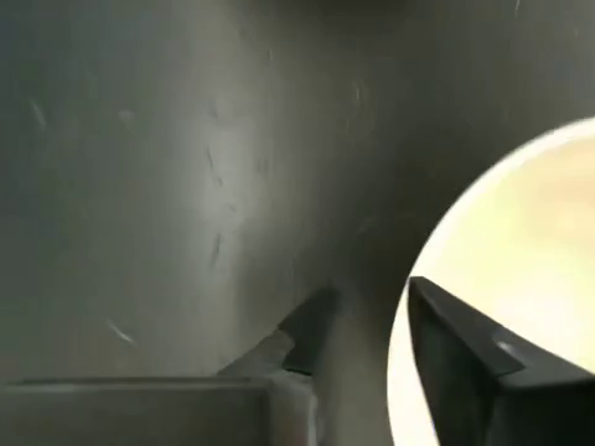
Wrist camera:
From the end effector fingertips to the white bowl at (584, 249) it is 8.4 centimeters.
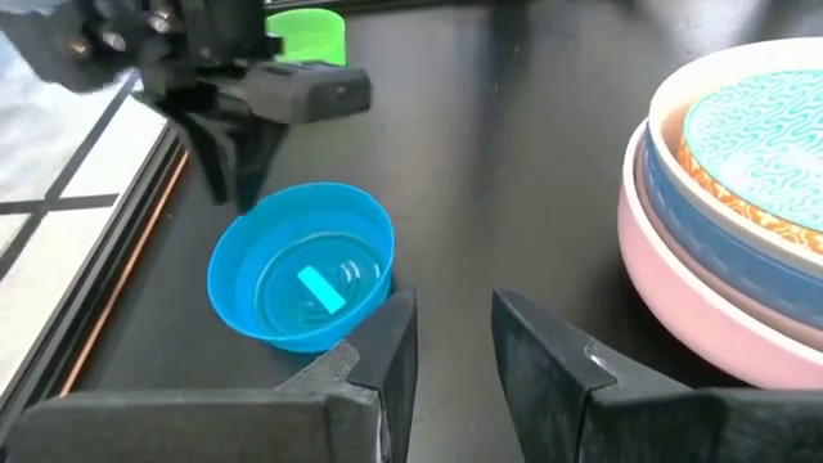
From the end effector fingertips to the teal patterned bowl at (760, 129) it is 17.0 centimeters.
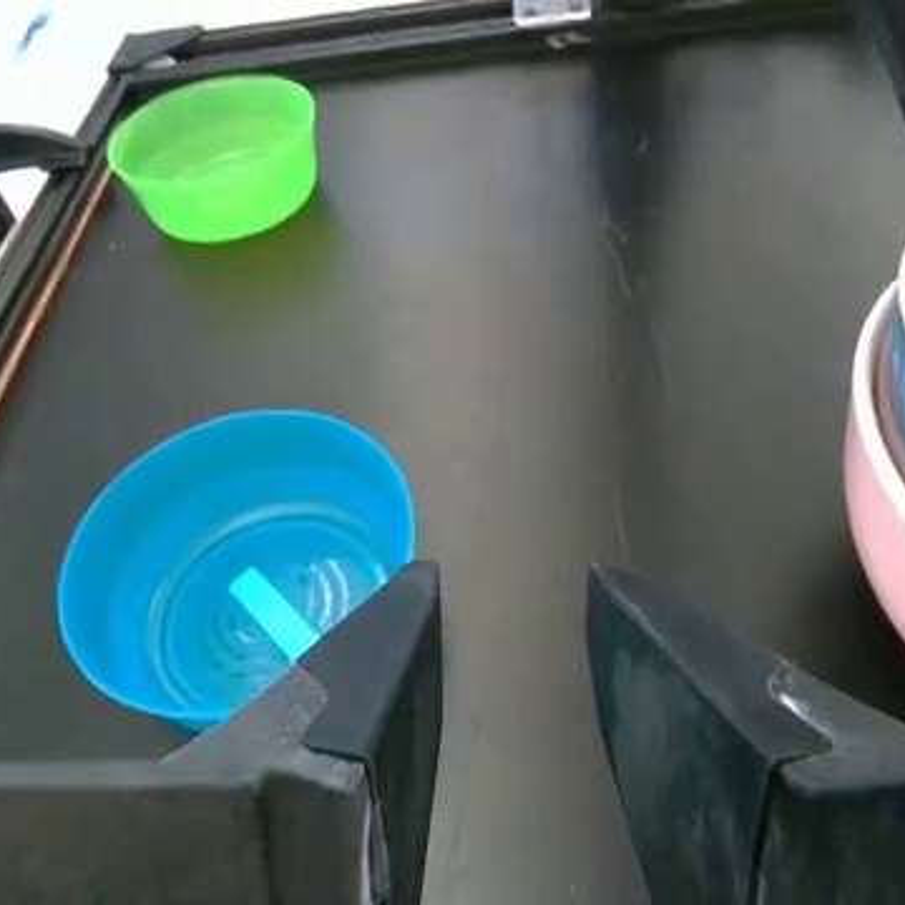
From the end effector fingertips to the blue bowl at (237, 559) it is 21.4 centimeters.
